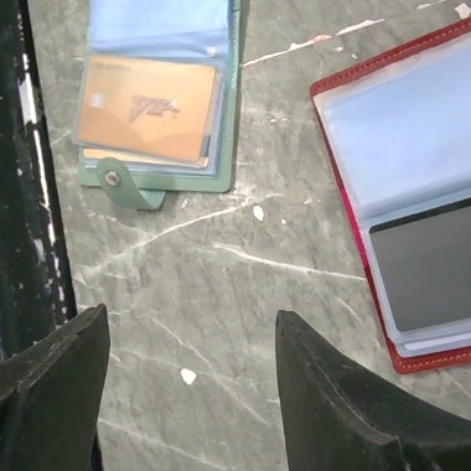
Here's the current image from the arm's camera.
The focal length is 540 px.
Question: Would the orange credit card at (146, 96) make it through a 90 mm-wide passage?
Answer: yes

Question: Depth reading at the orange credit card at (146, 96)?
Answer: about 318 mm

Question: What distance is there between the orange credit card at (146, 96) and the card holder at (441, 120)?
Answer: about 164 mm

